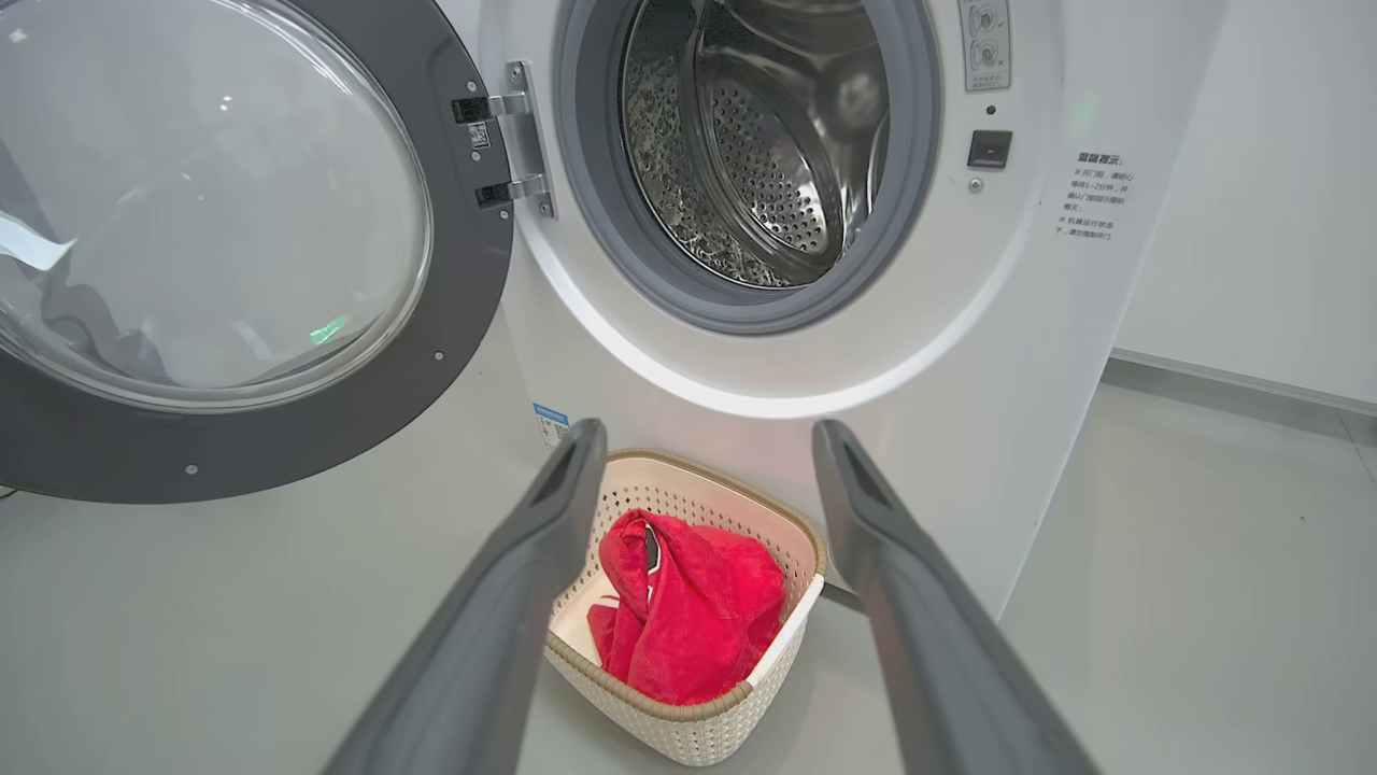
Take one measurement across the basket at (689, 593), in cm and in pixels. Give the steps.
Real span ≈ 23.6 cm
Endpoints: (635, 738), (732, 479)
Span in pixels = √((732 − 635)² + (738 − 479)²) = 277 px
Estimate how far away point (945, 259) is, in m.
0.347
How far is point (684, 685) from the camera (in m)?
0.400
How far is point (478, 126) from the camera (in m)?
0.438
